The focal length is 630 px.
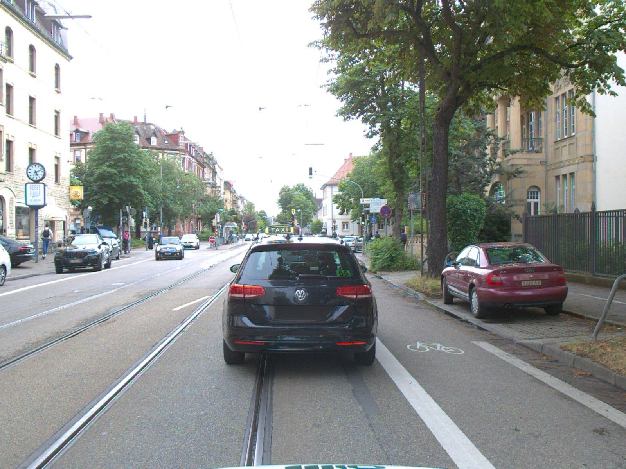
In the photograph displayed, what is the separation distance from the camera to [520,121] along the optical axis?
128 ft

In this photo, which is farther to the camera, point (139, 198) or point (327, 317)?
point (139, 198)

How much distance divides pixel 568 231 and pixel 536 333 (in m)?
10.4

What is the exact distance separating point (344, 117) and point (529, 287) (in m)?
20.3

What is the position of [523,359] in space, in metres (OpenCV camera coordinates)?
(2.72, 1.54, 8.25)

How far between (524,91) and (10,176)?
3342cm

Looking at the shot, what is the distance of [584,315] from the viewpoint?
12018mm

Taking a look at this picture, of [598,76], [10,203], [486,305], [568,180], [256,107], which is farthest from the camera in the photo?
[10,203]

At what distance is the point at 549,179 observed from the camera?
3488 cm

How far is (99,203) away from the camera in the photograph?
6822 centimetres

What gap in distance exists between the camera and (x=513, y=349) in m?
8.94

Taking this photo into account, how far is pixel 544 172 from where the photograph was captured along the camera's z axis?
35.1 metres

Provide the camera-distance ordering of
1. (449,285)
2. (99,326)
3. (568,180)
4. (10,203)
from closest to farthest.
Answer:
(99,326), (449,285), (568,180), (10,203)

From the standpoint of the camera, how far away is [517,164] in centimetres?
3511

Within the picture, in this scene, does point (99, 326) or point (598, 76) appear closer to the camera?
point (99, 326)

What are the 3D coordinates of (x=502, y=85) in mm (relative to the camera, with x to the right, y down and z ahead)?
(6371, -4765, 21305)

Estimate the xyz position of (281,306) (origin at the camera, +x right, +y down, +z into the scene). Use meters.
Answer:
(-0.32, 0.70, 6.43)

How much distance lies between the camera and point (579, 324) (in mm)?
11177

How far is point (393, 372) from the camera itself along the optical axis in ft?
23.0

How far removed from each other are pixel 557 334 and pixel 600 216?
9006 millimetres

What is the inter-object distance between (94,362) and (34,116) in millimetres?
41984

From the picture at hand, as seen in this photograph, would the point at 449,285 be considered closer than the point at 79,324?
No

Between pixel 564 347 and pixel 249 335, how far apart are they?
4.53m
